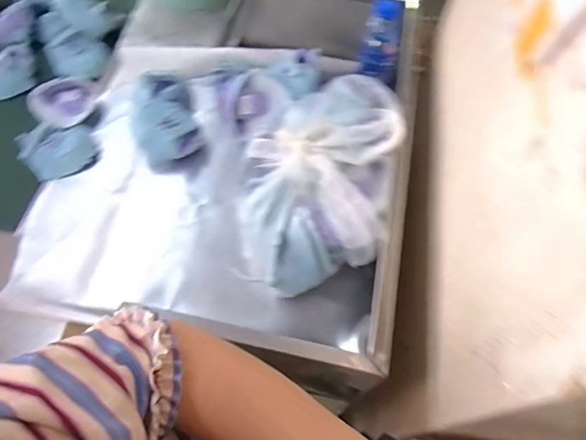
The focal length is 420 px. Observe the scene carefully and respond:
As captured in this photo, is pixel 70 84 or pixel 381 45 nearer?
pixel 381 45

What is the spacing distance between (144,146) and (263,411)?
2.272ft

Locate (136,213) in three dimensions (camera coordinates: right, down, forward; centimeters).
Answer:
(-30.8, -1.1, 82.9)

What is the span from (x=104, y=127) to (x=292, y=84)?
1.362 feet

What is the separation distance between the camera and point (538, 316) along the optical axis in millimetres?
302

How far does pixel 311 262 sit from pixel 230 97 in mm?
404

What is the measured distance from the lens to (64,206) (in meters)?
0.812

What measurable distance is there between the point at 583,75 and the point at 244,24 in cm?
76.2

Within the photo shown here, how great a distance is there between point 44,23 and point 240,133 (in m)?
0.602

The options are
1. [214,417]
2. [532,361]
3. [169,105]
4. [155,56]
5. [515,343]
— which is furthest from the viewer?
[155,56]

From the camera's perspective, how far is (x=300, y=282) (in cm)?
64.8

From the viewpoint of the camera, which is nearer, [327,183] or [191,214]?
[327,183]

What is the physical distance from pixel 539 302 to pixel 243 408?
0.223 m

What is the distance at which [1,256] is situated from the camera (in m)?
0.895

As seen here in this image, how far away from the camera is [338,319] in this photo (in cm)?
67.9

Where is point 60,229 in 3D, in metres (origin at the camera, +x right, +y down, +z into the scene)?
(-0.438, 0.018, 0.790)

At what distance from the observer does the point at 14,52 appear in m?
0.994

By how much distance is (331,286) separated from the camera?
70.5 centimetres

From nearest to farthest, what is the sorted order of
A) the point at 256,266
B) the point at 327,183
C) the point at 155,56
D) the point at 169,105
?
the point at 327,183
the point at 256,266
the point at 169,105
the point at 155,56

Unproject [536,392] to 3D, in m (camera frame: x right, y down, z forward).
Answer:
(0.165, 0.117, 0.281)

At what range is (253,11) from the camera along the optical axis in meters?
0.903

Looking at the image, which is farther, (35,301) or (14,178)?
(14,178)

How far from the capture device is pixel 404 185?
0.589 metres
